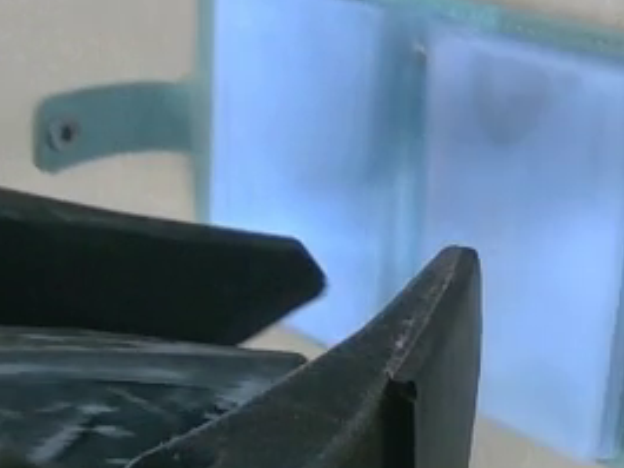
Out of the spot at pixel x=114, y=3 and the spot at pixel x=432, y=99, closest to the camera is the spot at pixel x=432, y=99.
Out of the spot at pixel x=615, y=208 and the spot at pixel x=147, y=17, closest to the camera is the spot at pixel x=615, y=208.
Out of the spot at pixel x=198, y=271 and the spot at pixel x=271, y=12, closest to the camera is the spot at pixel x=198, y=271.
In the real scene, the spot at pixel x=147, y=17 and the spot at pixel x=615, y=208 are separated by 16.8cm, point to point.
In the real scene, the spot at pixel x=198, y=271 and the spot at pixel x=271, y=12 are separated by 8.6cm, point to point.
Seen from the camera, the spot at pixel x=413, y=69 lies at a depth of 24.7cm.
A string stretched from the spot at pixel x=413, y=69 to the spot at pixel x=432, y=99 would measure 0.9cm.
